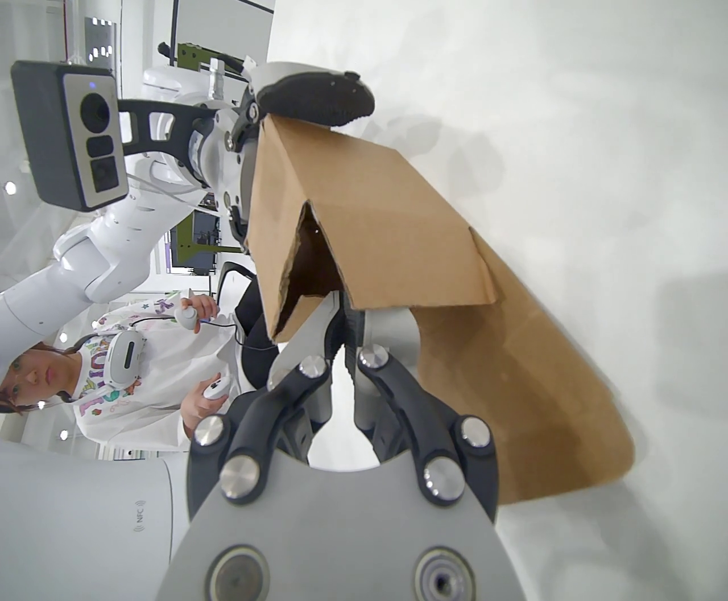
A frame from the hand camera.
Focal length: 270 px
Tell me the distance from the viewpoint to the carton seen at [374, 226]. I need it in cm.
About 9.9 centimetres from the camera.
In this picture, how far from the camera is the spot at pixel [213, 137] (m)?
Depth: 0.177 metres.
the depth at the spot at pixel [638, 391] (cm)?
Estimated at 6.9 centimetres.
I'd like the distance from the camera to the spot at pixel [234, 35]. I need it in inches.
41.3 inches.
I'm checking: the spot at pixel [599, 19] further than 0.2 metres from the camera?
Nope
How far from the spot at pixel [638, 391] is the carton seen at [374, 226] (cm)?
Somewhere around 9.4 centimetres.
